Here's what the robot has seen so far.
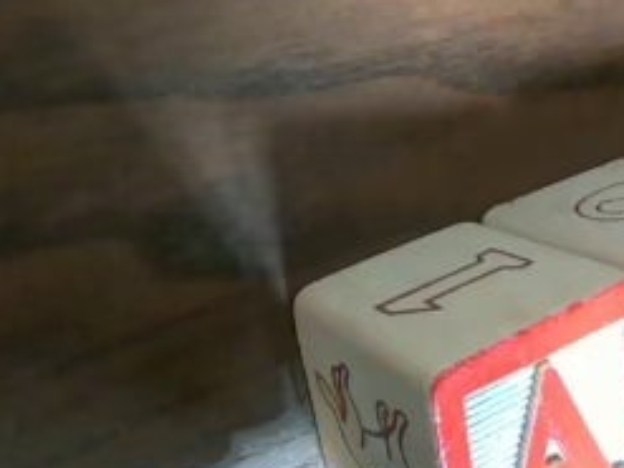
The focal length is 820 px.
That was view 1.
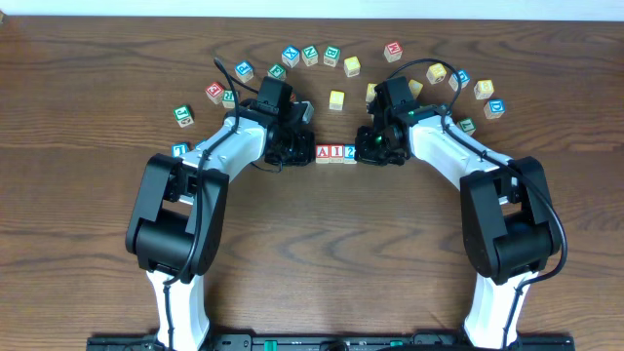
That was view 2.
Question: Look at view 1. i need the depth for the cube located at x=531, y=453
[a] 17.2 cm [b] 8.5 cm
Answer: [b] 8.5 cm

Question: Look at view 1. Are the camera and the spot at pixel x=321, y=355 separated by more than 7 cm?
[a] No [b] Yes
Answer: [b] Yes

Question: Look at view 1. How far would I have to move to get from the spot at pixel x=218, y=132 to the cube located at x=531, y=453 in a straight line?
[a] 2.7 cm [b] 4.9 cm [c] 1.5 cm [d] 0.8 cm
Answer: [b] 4.9 cm

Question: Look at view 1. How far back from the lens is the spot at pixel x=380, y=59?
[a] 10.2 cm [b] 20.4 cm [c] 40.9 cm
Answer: [a] 10.2 cm

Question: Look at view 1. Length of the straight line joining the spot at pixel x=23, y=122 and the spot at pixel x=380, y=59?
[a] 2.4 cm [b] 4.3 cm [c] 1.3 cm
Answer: [b] 4.3 cm

